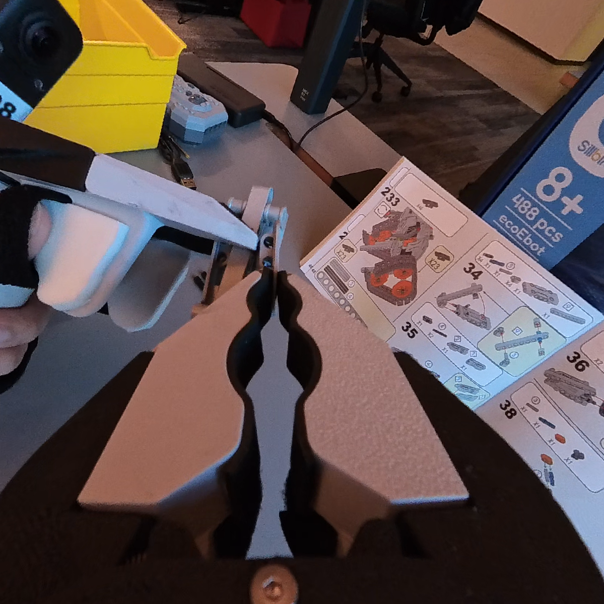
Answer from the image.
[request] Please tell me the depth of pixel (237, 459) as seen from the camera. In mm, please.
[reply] 70 mm
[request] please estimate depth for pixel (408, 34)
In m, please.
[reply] 2.597 m
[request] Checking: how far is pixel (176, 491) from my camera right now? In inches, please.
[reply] 2.5 in
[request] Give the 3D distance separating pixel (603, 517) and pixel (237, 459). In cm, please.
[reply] 27.9 cm
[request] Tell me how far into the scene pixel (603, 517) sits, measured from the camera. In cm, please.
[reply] 24.9 cm
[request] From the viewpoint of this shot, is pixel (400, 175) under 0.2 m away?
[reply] Nope
